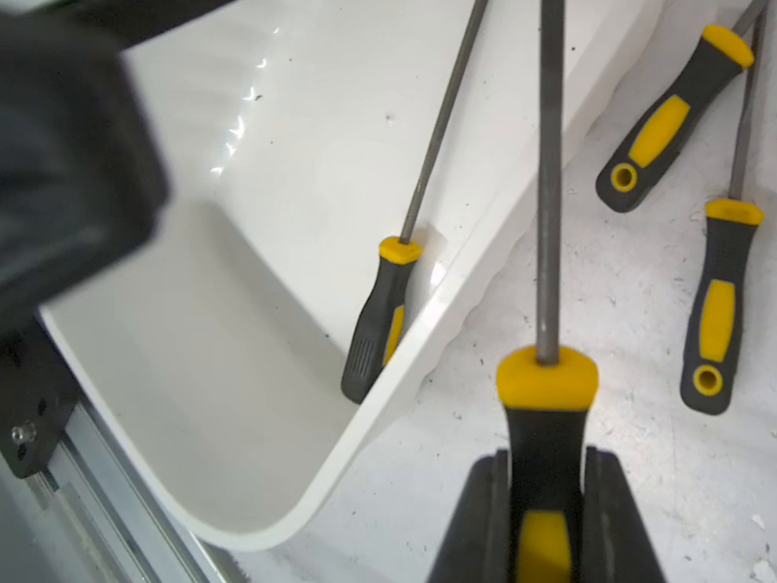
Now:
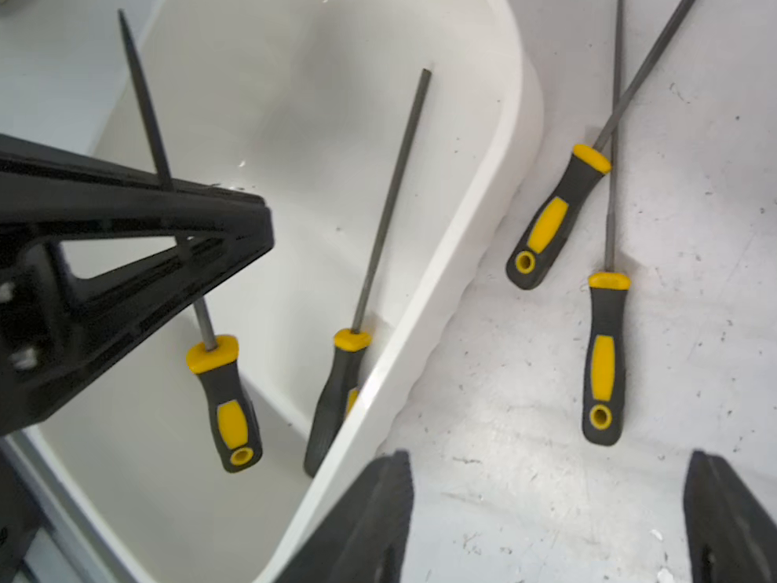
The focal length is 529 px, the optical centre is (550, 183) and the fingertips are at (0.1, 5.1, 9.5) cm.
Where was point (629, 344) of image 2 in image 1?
[750, 294]
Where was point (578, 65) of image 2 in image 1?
out of view
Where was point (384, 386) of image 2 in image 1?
[447, 314]
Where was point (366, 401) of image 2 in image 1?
[424, 329]
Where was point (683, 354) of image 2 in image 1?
out of view
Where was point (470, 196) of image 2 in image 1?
[571, 82]
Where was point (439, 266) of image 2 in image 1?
[524, 173]
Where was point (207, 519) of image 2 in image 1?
[240, 433]
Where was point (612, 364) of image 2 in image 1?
[730, 317]
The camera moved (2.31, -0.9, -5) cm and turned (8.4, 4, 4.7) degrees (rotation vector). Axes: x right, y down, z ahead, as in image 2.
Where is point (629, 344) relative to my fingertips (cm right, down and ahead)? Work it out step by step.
Match in image 1: (750, 294)
Lens distortion: small
Corrected for the turn = (750, 294) rotated by (-8.4, -4, -4.7) degrees = (728, 358)
Parallax in x = 728 - 629 = 99 px
Pixels from centre = 728 - 550 = 178 px
Depth = (focal length * move right - pixels from centre * move ahead) / parallax = (529 * 2.31 - 178 * (-5)) / 99 = (1221.99 - (-890)) / 99 = 2111.99 / 99 = 21.3 cm
Right of the camera ≈ 3.2 cm
Down from the camera ≈ 6.0 cm
From the fingertips = (right, down, depth) - fingertips = (3.2, 6.0, 21.3) - (0.1, 5.1, 9.5) = (3.1, 0.9, 11.8) cm
Is that point where the fingertips would close? no
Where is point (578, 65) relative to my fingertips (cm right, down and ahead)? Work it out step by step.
Match in image 1: out of view, so can't triangulate
Depth by eye ≈ 23.4 cm
Right of the camera ≈ 1.3 cm
Down from the camera ≈ -4.9 cm
From the fingertips = (right, down, depth) - fingertips = (1.3, -4.9, 23.4) - (0.1, 5.1, 9.5) = (1.2, -10.0, 13.9) cm
Is that point where the fingertips would close? no
